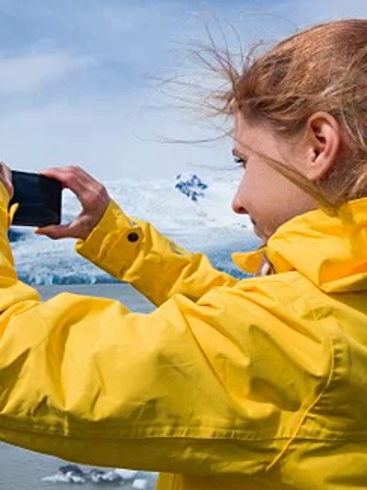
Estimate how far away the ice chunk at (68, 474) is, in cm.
451.2
